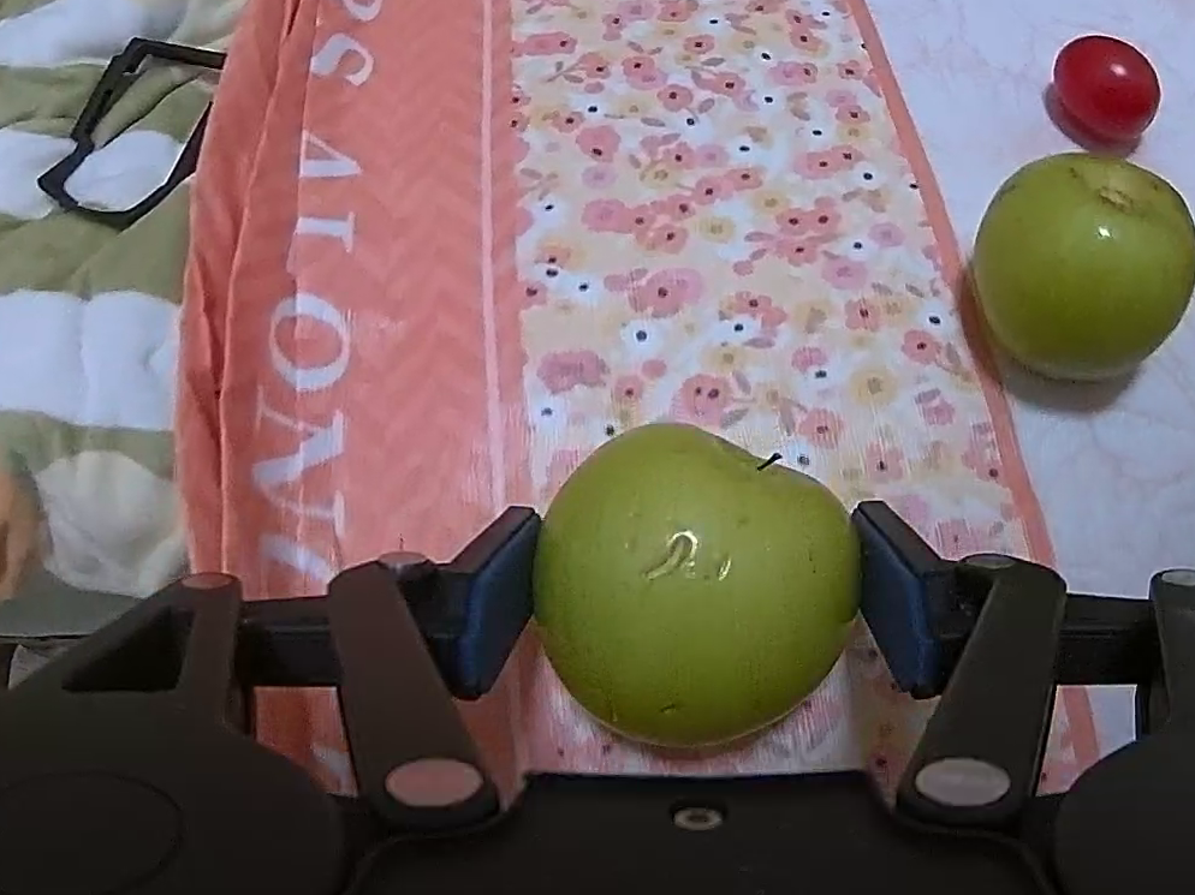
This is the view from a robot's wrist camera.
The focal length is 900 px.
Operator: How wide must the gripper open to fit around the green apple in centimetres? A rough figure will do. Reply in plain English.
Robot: It's about 5 cm across.
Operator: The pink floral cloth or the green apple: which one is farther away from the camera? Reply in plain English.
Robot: The more distant is the pink floral cloth.
